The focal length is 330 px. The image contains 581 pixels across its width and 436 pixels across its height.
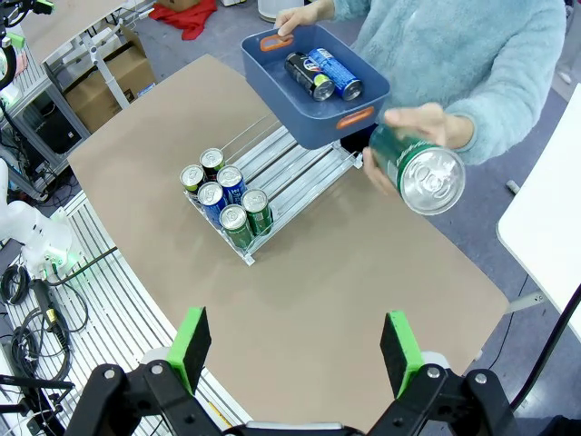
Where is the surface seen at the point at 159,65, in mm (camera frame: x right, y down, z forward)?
(-1041, -1282, 2243)

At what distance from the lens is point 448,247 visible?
28.05 inches

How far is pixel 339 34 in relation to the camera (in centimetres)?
231.7

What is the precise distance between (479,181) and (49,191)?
285.6cm

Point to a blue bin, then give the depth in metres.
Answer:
(315, 127), 0.528 metres

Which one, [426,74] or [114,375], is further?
[426,74]

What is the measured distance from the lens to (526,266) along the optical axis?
691 mm

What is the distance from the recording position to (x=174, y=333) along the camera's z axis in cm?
79.0

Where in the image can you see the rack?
[292, 169]

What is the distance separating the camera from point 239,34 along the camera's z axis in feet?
7.645

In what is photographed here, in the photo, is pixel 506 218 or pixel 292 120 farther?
pixel 506 218

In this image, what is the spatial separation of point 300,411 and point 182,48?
2.669 meters

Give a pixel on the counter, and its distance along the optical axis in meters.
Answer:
[354,301], 0.676 meters

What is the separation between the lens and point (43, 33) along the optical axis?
127.8cm

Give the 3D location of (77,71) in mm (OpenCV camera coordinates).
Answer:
(-1504, -1101, 1778)

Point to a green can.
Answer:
(418,173)

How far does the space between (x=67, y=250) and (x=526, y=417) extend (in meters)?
2.331

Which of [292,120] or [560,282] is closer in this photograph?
[292,120]

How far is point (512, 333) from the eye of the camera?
1455 mm

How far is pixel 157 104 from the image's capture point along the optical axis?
0.916 m

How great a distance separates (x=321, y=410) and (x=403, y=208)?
494 mm
